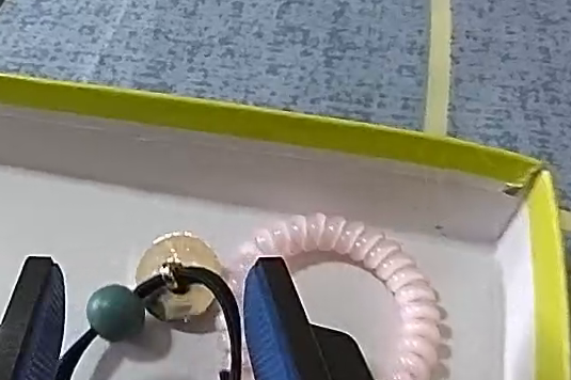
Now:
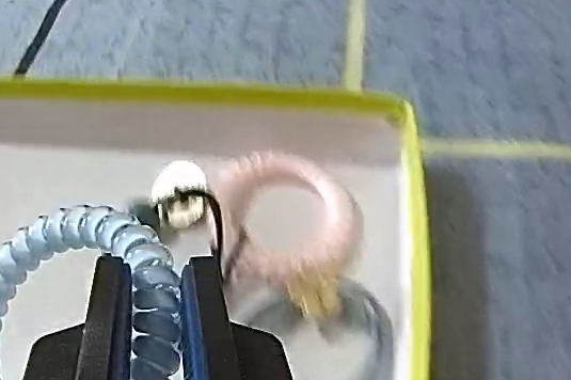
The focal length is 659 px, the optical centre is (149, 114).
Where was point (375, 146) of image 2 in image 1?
[473, 218]
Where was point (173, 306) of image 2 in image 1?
moved
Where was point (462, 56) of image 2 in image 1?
out of view
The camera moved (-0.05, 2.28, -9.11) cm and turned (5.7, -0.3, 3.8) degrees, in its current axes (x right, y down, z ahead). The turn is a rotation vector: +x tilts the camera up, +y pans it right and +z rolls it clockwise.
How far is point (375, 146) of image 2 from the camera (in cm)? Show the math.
Match in image 1: (473, 218)
Lens distortion: too large to triangulate
Depth by eye ≈ 22.9 cm
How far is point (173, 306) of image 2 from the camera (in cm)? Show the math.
Match in image 1: it moved, so can't triangulate
Depth by eye ≈ 11.7 cm
